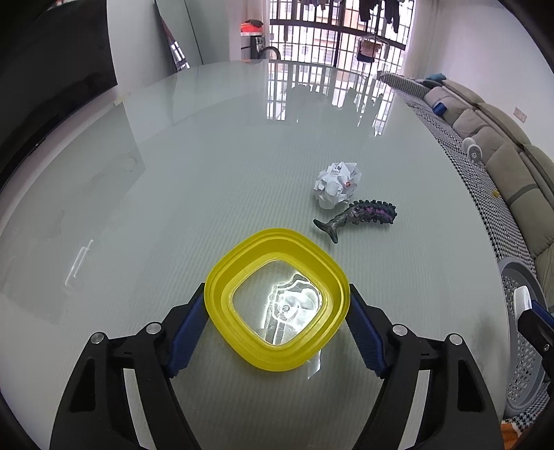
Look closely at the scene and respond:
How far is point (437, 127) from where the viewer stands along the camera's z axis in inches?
44.90

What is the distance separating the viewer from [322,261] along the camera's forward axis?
0.395 ft

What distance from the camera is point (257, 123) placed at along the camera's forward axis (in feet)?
0.890

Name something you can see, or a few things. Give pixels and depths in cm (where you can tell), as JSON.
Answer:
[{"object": "grey perforated basket", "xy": [524, 363]}, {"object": "yellow square lid", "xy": [277, 301], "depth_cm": 12.3}, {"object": "glass table", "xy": [215, 167]}, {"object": "crumpled paper ball", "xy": [337, 186], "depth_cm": 15.9}, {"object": "dark toy fish", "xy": [359, 216], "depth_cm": 15.9}]

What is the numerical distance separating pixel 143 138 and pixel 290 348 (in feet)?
1.099

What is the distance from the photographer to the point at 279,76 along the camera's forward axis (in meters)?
0.461

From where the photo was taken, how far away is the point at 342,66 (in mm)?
2601

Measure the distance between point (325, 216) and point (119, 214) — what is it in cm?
19.8

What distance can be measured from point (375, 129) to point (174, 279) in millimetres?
341

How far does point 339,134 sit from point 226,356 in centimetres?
28.5

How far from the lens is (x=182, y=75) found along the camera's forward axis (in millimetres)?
537

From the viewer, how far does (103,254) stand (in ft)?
0.466

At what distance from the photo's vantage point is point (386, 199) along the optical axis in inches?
7.48

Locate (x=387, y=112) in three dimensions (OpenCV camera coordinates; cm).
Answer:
(23.2, -25.3, 35.4)

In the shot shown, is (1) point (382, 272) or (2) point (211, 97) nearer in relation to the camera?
(1) point (382, 272)

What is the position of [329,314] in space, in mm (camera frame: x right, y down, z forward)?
(27, 43, 103)

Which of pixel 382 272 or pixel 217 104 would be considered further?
pixel 217 104

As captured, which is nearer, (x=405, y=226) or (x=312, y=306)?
(x=312, y=306)
